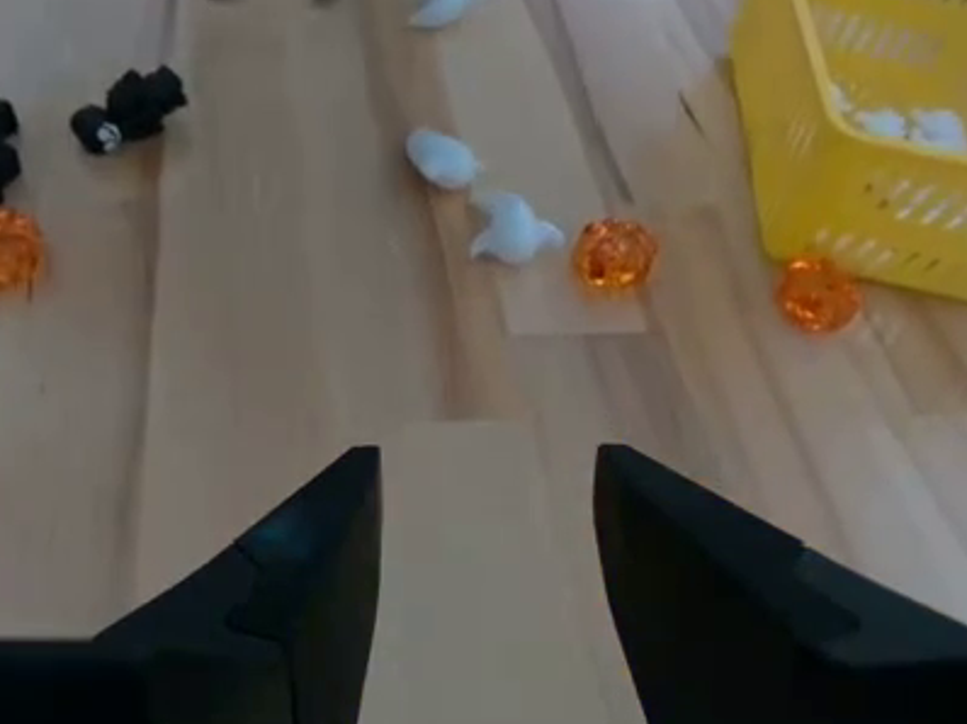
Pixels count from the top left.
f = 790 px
Q1. In photo terms, if a rope tied to the yellow bin at (924, 13) is pulled leftwards, does the yellow bin at (924, 13) move toward the centre or away from the centre?
A1. Toward the centre.

Q2. Turning the photo upside down by spinning it 180 degrees, on which side would the yellow bin at (924, 13) appear, right or left?
A2. Left.

